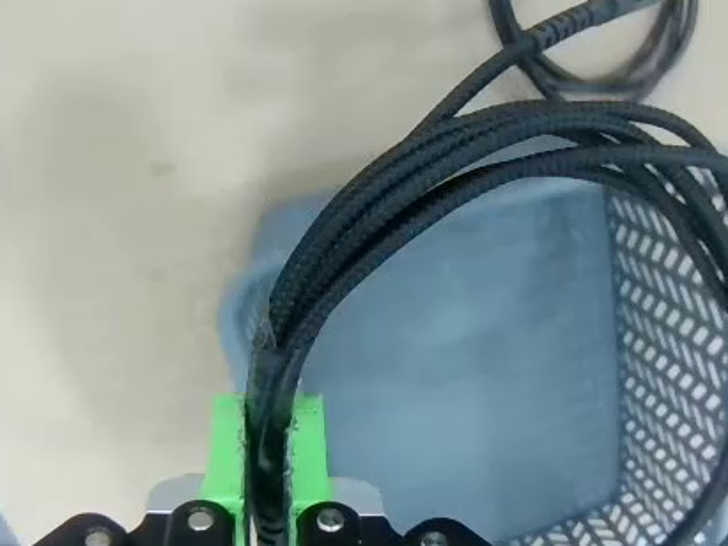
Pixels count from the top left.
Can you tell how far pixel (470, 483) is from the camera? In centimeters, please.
It's about 42 centimeters away.
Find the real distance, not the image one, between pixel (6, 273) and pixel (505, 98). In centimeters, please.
I get 30 centimeters.
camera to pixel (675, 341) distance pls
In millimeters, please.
That's 325 millimeters.
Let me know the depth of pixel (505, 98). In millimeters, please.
Looks like 343 millimeters.
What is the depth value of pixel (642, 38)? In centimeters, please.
Around 34 centimeters.
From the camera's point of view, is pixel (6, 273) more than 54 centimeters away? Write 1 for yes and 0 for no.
0
